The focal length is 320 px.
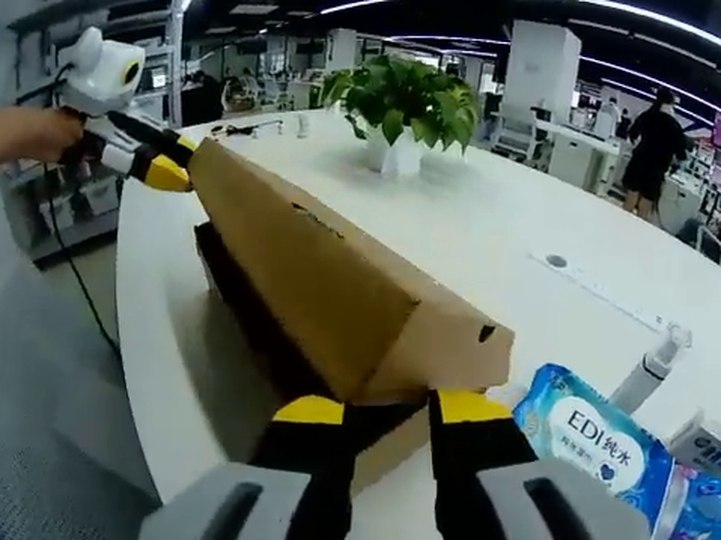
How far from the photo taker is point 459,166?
869mm

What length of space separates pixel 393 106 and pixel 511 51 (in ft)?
18.401

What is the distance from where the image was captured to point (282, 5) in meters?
4.530

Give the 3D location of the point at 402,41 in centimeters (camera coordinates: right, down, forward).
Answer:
(79.2, -489.7, 546.3)

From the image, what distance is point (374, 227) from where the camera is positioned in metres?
0.516

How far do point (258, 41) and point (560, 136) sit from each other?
637.7 centimetres

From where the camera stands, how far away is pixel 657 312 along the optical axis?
0.342 m

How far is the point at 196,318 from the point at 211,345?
0.049 metres

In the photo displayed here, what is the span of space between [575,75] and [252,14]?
6568 millimetres

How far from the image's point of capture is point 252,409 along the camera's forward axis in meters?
0.243

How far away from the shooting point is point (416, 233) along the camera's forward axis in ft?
1.669

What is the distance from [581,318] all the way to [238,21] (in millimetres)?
7634

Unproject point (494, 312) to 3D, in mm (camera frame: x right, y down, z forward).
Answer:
(160, 53, 356)

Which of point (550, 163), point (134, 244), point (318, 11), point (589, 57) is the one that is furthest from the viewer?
point (318, 11)

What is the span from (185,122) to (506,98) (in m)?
5.095

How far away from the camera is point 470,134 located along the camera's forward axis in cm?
63.7

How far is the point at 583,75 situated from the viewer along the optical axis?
14.461 feet

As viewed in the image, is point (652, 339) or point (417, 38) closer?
point (652, 339)

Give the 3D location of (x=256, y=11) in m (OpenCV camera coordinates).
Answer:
(-2.288, -5.156, 4.570)

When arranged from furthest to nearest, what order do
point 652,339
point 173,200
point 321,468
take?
point 173,200, point 652,339, point 321,468

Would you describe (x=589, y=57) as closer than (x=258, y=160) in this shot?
No

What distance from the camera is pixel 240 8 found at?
14.304 feet

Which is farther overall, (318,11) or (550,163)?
(318,11)
